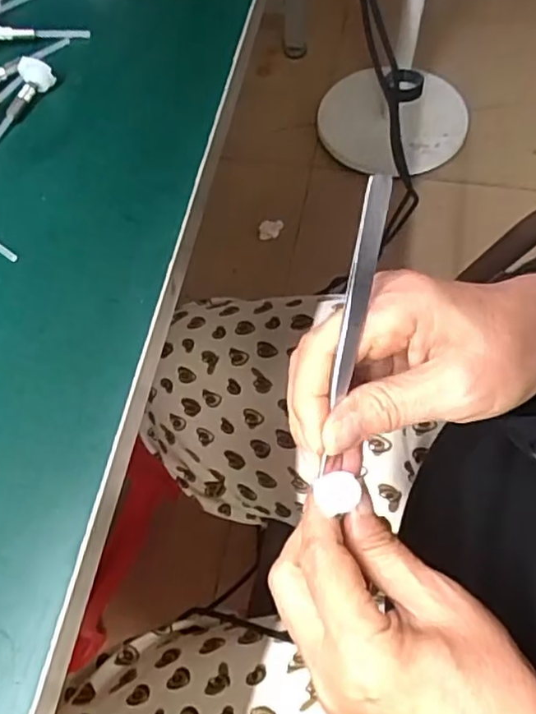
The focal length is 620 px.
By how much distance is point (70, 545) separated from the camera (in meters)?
0.223

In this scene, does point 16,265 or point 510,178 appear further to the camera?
point 510,178

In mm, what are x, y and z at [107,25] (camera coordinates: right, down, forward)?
(-94, -195, 350)

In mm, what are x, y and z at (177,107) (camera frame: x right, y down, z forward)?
(-48, -132, 320)

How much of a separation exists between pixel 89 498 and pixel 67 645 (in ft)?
0.162

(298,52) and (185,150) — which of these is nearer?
(185,150)

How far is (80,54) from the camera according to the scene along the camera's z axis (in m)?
0.338

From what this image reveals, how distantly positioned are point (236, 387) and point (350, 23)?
1162 mm

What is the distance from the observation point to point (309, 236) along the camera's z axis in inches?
43.39

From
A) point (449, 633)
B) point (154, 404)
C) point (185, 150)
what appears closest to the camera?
point (449, 633)

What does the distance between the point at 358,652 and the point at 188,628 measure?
309 mm

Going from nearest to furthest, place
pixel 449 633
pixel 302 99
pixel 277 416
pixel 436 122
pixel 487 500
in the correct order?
pixel 449 633
pixel 487 500
pixel 277 416
pixel 436 122
pixel 302 99

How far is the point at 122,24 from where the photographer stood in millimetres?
351

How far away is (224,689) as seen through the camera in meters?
0.422

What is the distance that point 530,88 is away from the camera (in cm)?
119.2

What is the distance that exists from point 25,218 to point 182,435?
0.293m

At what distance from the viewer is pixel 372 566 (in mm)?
261

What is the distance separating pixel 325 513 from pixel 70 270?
0.512ft

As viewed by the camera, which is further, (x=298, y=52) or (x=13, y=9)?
(x=298, y=52)

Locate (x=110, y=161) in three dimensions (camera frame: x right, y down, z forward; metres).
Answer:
(-0.080, -0.100, 0.307)

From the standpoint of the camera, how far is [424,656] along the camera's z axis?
227mm

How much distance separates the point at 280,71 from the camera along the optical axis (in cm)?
119.0

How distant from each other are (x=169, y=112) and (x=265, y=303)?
0.248m
